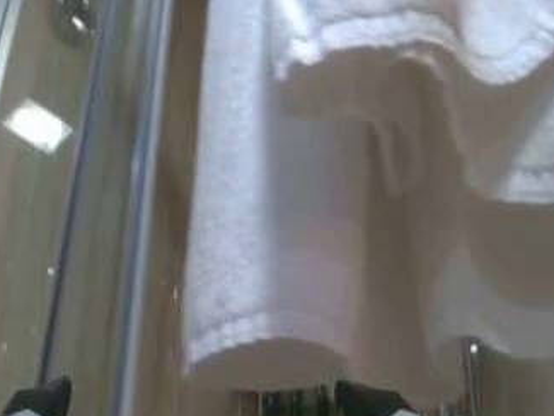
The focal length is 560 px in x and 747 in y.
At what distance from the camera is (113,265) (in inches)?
18.55

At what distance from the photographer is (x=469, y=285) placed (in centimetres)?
38.1

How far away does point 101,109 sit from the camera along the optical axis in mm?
530

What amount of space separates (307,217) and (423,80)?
9.2cm

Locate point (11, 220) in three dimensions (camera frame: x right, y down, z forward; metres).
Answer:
(-0.396, 0.014, 0.766)

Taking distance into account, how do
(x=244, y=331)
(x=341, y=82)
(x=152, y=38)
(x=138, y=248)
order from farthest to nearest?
(x=152, y=38) > (x=138, y=248) > (x=244, y=331) > (x=341, y=82)

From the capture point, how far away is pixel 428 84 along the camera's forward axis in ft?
1.070

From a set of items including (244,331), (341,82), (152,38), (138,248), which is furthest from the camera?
(152,38)

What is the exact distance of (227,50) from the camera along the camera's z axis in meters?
0.444

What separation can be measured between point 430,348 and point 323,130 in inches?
4.99

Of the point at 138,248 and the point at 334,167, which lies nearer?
the point at 334,167

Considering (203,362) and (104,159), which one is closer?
(203,362)

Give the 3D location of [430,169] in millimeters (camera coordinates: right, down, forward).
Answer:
(94, -18, 376)

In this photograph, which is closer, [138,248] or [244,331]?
[244,331]

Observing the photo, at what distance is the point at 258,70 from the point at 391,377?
0.614ft

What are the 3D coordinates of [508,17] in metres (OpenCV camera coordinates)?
(0.150, -0.095, 0.400)

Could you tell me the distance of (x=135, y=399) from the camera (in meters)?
0.411

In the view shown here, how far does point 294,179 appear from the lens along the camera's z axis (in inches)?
14.67

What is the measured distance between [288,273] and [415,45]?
0.124 m

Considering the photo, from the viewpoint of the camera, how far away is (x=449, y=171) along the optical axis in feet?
1.218

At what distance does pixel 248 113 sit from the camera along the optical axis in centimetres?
40.7

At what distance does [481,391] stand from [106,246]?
82.9 cm

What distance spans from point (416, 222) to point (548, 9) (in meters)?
0.134
